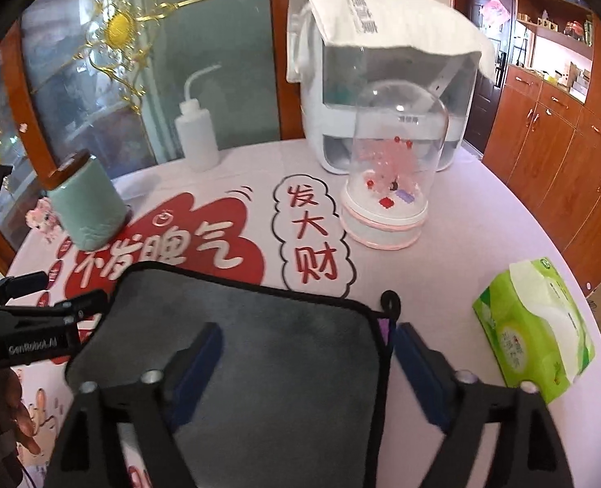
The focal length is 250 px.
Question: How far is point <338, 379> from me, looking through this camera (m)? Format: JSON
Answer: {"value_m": 0.171}

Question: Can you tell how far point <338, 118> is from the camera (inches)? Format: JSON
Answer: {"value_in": 11.4}

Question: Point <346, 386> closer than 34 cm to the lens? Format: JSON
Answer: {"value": true}

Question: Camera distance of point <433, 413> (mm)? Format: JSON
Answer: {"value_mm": 61}

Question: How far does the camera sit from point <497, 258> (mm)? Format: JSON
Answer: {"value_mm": 254}

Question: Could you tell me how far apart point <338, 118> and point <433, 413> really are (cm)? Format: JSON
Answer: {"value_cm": 31.6}

